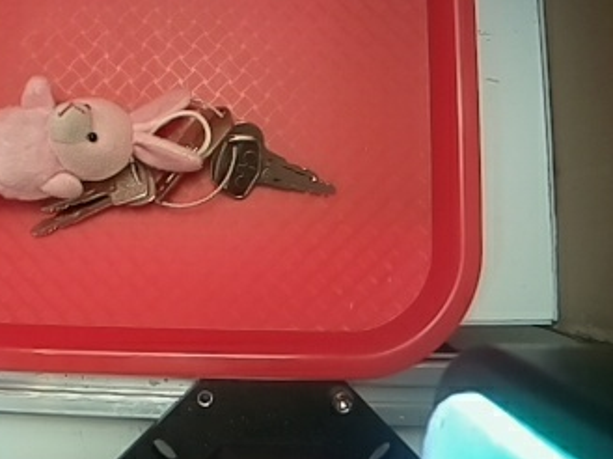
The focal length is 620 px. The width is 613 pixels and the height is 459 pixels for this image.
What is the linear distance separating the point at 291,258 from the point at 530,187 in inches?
4.93

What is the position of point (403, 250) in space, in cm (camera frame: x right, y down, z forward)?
(4.6, 1.0, 30.6)

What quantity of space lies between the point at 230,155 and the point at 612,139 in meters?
0.167

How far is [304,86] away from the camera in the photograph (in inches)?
11.80

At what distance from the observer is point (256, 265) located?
29.3 centimetres

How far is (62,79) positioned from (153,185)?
2.75 inches

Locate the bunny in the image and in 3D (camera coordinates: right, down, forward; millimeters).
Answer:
(34,146), at (-115, -35, 248)

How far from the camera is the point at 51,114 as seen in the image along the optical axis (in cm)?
24.5

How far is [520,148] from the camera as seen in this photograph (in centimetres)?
32.5

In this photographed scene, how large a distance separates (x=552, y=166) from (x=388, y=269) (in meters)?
0.099

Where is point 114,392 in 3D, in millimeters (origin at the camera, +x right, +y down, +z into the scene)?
(-88, 77, 281)

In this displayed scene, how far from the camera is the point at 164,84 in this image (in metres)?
0.288

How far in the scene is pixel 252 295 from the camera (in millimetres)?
293

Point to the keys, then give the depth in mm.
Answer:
(211,163), 282 mm

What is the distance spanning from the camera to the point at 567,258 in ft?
1.043

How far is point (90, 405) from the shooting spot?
27.9 cm
